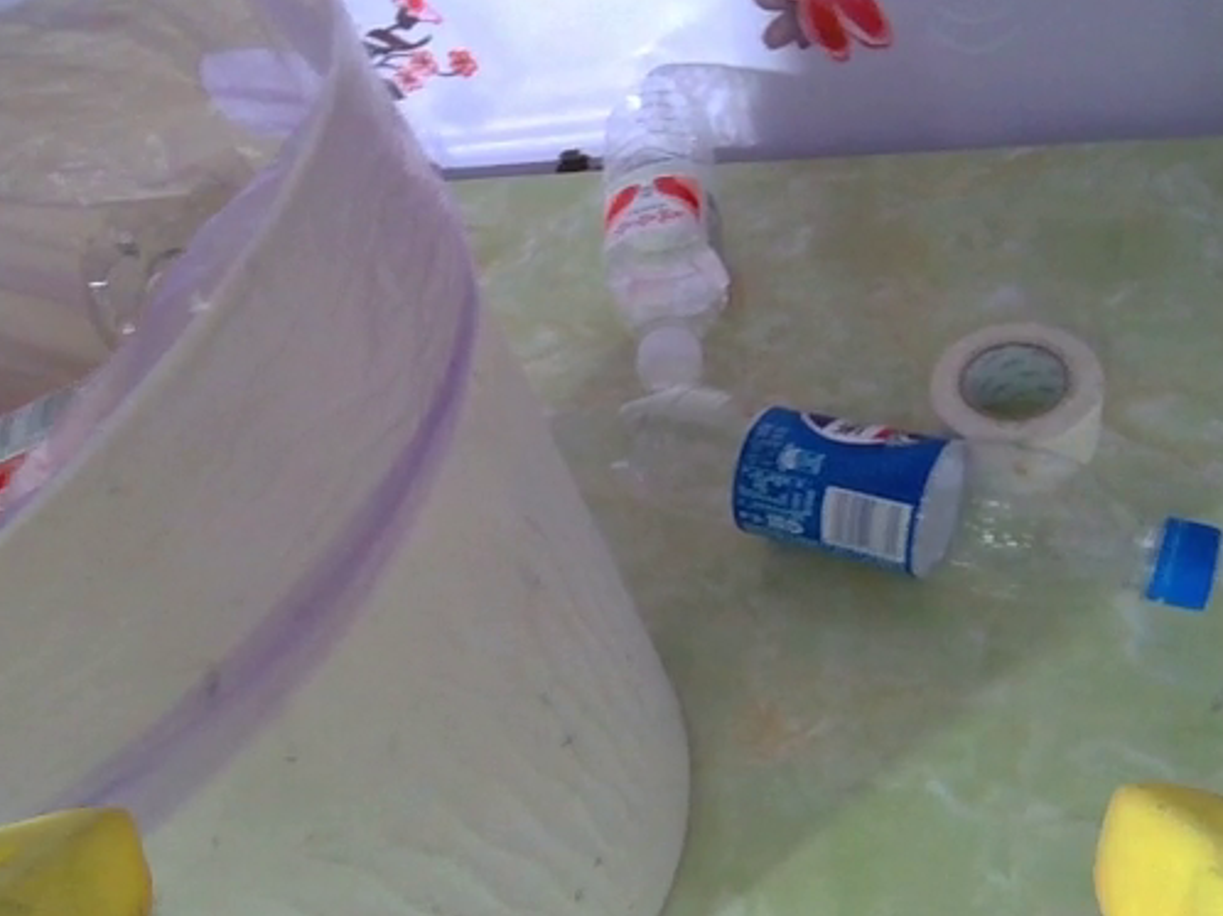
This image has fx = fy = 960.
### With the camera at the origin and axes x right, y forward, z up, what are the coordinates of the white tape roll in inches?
[6.8, 15.5, 1.3]

